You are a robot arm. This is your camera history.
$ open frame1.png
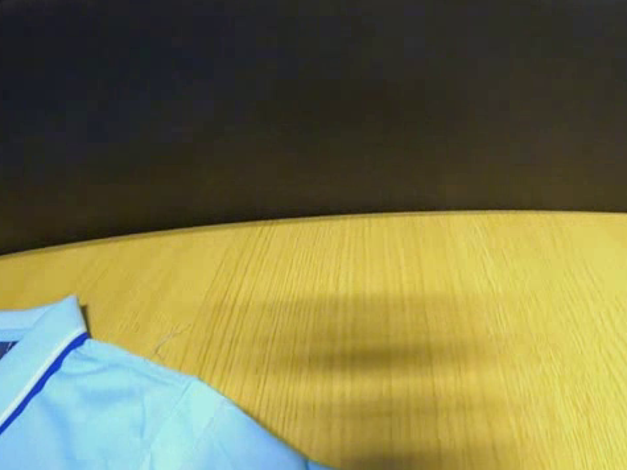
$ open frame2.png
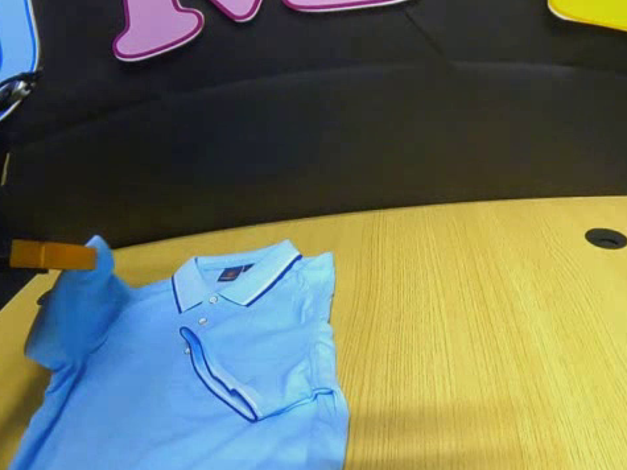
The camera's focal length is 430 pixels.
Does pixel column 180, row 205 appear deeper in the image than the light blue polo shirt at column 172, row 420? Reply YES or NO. YES
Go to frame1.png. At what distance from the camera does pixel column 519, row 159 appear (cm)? 24.6 centimetres
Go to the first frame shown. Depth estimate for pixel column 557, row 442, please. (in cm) 12.5 centimetres
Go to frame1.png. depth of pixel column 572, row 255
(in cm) 23.3 centimetres
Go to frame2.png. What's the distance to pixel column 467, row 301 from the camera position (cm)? 37.3 centimetres
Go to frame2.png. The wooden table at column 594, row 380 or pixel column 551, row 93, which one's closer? the wooden table at column 594, row 380
